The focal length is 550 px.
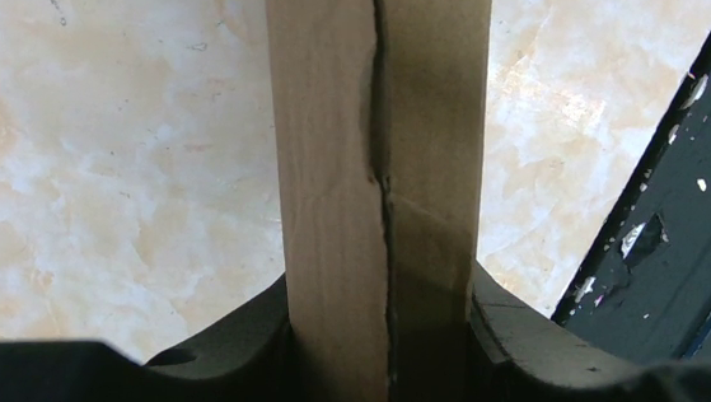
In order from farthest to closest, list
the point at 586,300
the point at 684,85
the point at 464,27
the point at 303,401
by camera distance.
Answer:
the point at 586,300 → the point at 684,85 → the point at 303,401 → the point at 464,27

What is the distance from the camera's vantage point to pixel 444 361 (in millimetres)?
88

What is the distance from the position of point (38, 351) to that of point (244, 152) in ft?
0.616

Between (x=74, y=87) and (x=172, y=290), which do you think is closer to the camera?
(x=74, y=87)

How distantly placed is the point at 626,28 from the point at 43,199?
239 mm

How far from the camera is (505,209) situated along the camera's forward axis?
226 mm

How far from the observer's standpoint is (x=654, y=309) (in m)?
0.239

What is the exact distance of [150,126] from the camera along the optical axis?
0.712ft

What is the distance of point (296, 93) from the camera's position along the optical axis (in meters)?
0.076

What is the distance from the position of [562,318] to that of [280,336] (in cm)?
19.2

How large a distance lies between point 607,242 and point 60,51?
9.07 inches

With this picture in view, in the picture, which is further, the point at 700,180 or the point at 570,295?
the point at 570,295

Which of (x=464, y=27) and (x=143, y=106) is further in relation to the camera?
(x=143, y=106)

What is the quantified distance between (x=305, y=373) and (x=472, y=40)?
5.8 centimetres

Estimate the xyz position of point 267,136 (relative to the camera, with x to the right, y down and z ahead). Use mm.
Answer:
(-34, -25, 217)

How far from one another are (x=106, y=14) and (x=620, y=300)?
23.9cm

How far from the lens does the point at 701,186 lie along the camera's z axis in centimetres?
21.7

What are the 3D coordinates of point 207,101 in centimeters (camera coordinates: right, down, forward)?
(-5.6, -3.8, 21.3)

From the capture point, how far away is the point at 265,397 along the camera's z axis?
75 millimetres

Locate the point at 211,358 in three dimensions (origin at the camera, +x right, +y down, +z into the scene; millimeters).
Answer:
(-19, 21, 75)

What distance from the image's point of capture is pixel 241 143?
0.717 feet

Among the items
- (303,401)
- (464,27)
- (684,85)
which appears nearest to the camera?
(464,27)

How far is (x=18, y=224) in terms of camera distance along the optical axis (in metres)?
0.235
